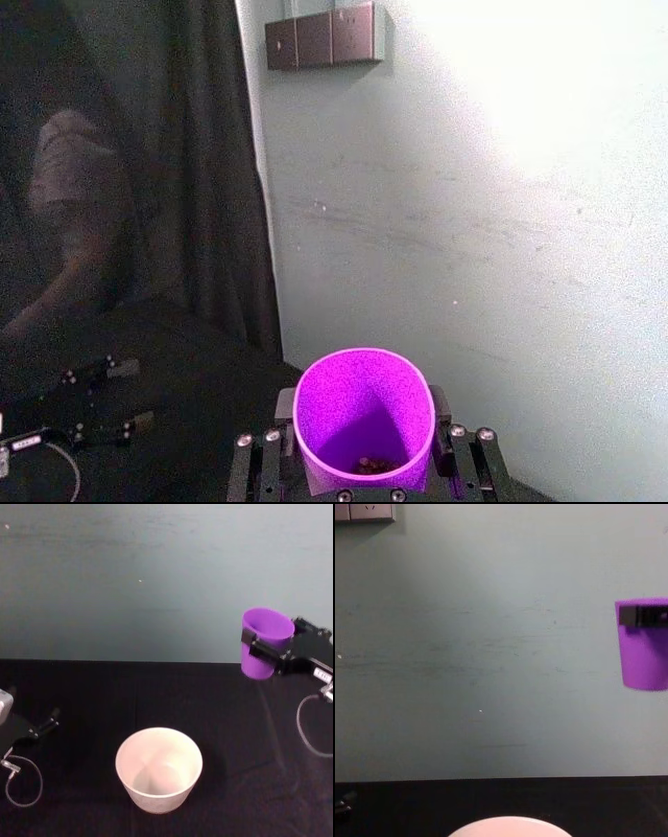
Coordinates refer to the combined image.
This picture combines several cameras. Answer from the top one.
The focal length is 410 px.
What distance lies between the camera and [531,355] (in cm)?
71.7

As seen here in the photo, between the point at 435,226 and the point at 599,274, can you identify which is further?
the point at 435,226

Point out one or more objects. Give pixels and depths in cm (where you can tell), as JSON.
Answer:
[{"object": "cup", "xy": [364, 404], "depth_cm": 16.5}, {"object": "mung beans", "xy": [371, 462]}]

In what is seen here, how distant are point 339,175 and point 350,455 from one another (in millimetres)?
739

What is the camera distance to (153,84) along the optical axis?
0.835 meters

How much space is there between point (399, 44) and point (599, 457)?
78.7 centimetres

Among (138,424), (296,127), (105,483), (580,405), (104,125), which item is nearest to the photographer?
(138,424)

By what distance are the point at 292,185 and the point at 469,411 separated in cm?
62.5

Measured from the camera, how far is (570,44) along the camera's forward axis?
1.811 feet

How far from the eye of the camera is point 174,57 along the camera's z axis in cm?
84.7

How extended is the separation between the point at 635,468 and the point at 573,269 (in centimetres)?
34.9

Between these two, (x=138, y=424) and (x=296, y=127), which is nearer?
(x=138, y=424)

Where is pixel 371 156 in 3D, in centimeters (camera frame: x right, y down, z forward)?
(7.6, -18.5, 80.3)

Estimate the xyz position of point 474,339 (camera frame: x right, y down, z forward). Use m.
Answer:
(0.268, 0.167, 0.778)

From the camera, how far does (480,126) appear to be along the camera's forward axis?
65.8 centimetres

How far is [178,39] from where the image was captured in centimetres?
84.1

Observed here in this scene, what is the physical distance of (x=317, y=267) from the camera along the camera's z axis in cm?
98.7

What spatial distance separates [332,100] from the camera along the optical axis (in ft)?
2.709
